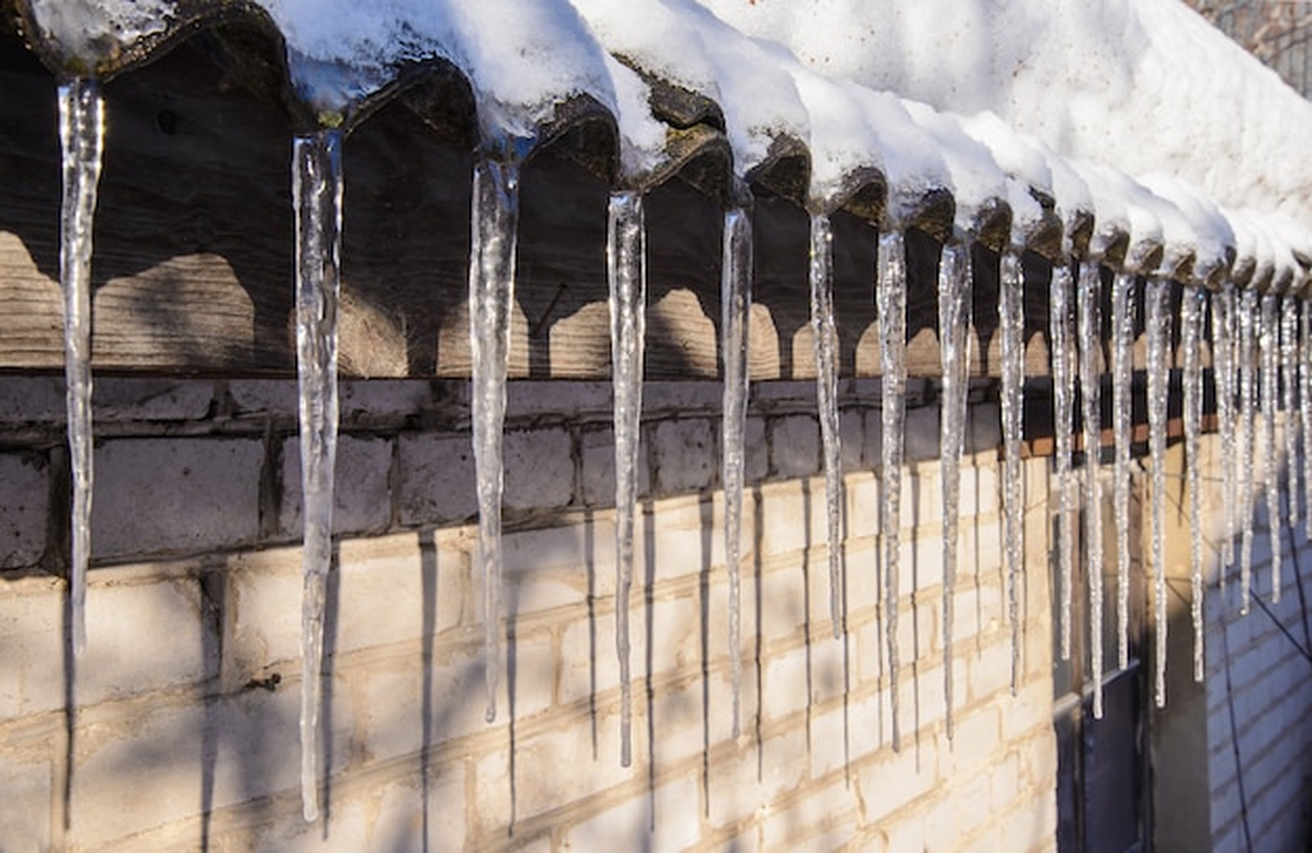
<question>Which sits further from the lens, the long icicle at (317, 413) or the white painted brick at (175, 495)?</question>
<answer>The white painted brick.</answer>
